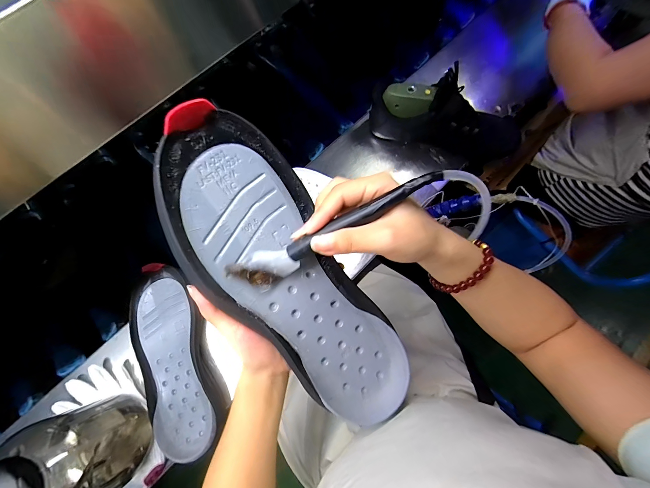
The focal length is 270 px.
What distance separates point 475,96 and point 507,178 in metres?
0.196

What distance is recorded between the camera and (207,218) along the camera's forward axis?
8.67 inches

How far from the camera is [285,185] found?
0.800 ft

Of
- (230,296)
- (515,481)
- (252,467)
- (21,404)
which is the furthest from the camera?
(21,404)

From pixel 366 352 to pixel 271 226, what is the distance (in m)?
0.159

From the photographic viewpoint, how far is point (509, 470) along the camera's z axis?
176 mm

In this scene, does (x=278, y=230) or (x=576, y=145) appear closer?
(x=278, y=230)

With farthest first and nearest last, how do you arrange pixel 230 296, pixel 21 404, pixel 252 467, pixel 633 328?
1. pixel 633 328
2. pixel 21 404
3. pixel 252 467
4. pixel 230 296

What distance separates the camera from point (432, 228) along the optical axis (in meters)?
0.210

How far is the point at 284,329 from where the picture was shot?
24.7 centimetres

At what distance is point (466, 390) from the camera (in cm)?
35.1

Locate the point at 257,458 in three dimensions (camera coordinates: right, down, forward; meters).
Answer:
(-0.064, 0.203, 0.260)

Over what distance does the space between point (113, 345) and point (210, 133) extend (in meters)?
0.498

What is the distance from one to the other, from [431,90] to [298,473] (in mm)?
659

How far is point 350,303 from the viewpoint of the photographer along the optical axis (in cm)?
26.9

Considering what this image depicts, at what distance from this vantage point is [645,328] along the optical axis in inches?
40.31

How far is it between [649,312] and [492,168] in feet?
2.907

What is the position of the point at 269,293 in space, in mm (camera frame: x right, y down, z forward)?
(-50, 44, 246)

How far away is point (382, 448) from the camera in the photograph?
245mm

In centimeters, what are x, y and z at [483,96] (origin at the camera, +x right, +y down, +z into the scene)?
(34.4, -32.0, 59.7)

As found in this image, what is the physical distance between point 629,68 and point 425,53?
403 millimetres

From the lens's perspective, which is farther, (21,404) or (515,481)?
(21,404)
